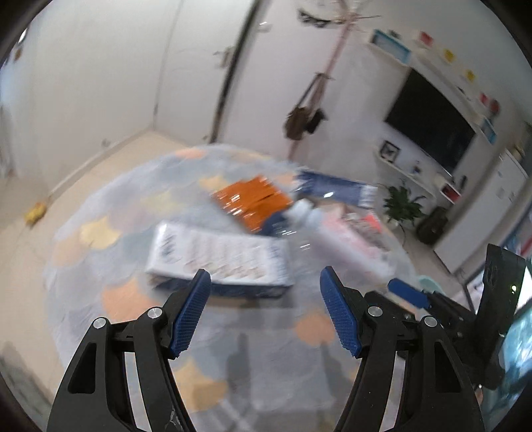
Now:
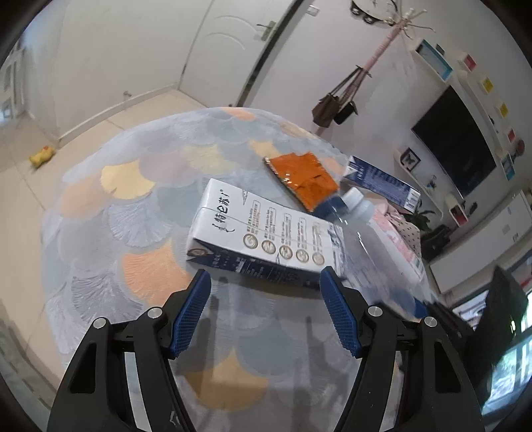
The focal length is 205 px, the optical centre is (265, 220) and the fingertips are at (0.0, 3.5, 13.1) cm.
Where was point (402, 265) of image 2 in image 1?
[363, 263]
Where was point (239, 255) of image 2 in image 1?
[186, 279]
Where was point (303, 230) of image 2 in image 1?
[241, 250]
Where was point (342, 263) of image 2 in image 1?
[284, 272]
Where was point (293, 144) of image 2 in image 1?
[243, 171]
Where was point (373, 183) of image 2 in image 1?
[325, 190]
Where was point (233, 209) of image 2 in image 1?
[178, 243]
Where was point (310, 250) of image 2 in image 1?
[248, 266]
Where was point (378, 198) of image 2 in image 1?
[333, 202]
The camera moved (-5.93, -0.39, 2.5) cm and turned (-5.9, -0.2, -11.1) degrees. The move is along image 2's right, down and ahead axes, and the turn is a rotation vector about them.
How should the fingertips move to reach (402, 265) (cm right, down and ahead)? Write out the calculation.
Match in image 1: (363, 263)
Lens distortion: too large to triangulate
Depth ≈ 22.3 cm
Right of the camera ≈ 18.2 cm
Down from the camera ≈ 6.0 cm
Offset = (right, down, depth) - fingertips = (18.2, 6.0, 22.3) - (0.0, 3.5, 13.1) = (18.2, 2.5, 9.2) cm
Would the fingertips close on that exact spot? no
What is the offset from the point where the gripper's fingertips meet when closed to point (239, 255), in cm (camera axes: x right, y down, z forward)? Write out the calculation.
Match in image 1: (186, 279)
Lens distortion: too large to triangulate
Depth ≈ 13.3 cm
Right of the camera = (x - centre x) * depth / focal length = (239 - 265) * 13.3 / 205 = -1.7 cm
Down from the camera = (y - centre y) * depth / focal length = (255 - 220) * 13.3 / 205 = 2.3 cm
Offset = (right, down, depth) - fingertips = (-1.7, 2.3, 13.3) - (0.0, 3.5, 13.1) = (-1.7, -1.2, 0.2) cm
Would the fingertips close on that exact spot? maybe
